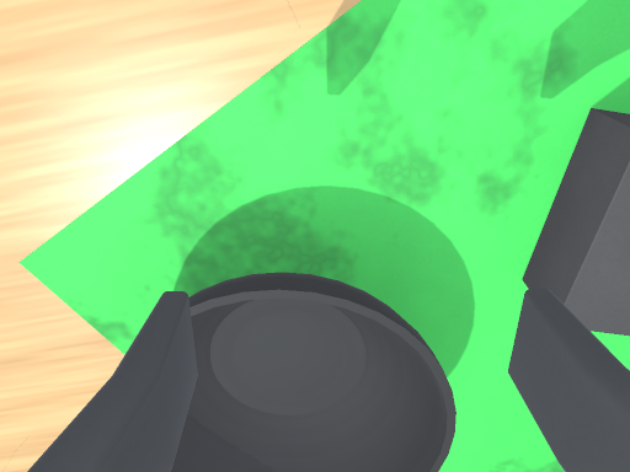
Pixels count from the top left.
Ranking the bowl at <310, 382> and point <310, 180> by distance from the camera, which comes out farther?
the bowl at <310, 382>
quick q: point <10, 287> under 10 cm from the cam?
no
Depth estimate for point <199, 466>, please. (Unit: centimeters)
20.6 cm
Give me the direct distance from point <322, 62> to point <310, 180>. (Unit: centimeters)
3.9 cm
